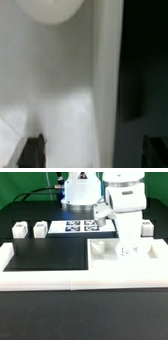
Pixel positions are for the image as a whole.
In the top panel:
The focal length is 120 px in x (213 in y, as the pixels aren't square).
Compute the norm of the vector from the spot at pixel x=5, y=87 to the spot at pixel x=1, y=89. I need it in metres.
~0.003 m
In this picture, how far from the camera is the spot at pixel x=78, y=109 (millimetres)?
~91 mm
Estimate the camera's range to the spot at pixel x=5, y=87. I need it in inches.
~3.2 in
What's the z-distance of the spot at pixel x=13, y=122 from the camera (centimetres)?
~8.8 cm
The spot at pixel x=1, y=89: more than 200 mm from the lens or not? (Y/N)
N
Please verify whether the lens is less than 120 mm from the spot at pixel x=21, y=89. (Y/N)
Y
